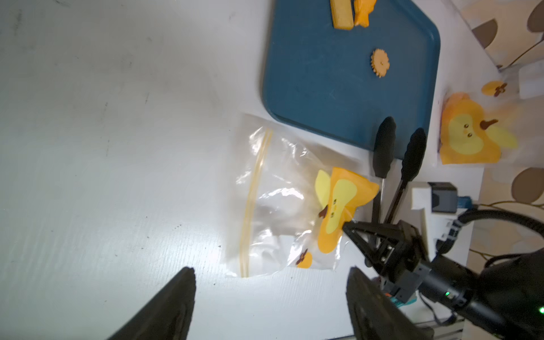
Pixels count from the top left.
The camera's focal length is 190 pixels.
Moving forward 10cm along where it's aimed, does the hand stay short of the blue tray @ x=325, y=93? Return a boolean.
true

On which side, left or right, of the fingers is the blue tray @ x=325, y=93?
right

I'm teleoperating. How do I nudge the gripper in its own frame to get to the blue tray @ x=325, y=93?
8.1cm to the right; 5.4cm up; 23.6cm forward

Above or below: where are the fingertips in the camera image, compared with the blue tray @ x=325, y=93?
below

